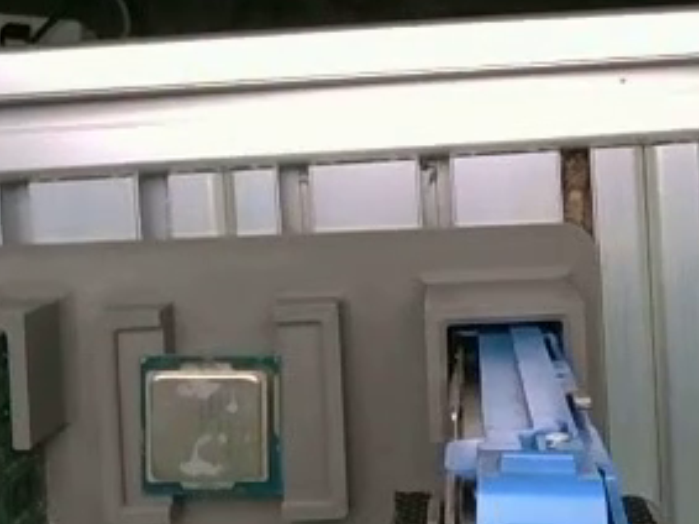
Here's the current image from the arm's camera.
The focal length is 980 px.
In the real world, how wide is the processor chip (cm)?
=> 3.5 cm
Estimate the distance from the camera to the processor chip. (Unit: cm)
=> 26.1 cm
